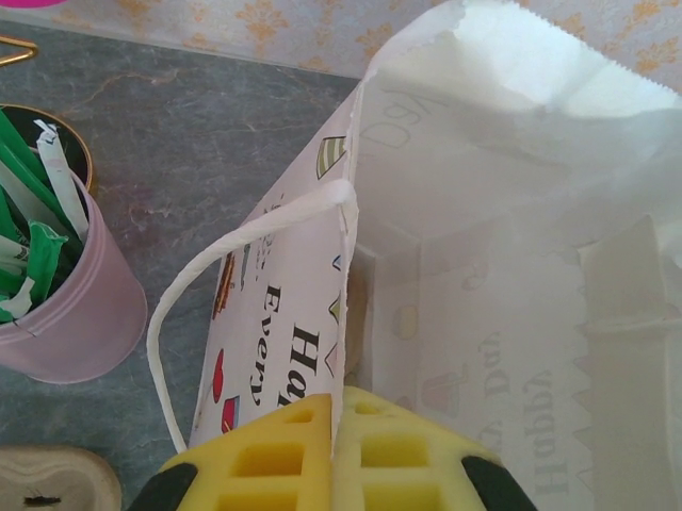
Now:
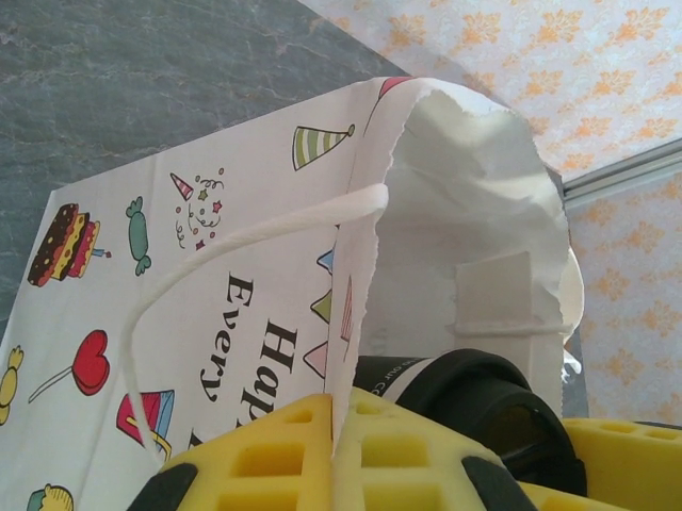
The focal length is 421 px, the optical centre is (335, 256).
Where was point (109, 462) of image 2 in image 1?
out of view
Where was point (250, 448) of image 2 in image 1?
on the gripper
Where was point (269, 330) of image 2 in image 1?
moved
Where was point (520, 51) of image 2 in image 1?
[616, 37]
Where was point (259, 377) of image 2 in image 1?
moved
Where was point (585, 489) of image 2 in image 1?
out of view
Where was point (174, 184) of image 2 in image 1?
hidden
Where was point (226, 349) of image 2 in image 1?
moved
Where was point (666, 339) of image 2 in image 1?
out of view
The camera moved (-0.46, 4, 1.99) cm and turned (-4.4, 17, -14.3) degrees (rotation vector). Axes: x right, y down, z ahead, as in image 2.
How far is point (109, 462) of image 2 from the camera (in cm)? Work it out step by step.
Match in image 1: out of view, so can't triangulate
Depth by eye ≈ 16.3 cm
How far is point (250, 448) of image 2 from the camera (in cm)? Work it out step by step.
Match in image 1: it moves with the camera, so can't triangulate
Depth by eye ≈ 6.9 cm
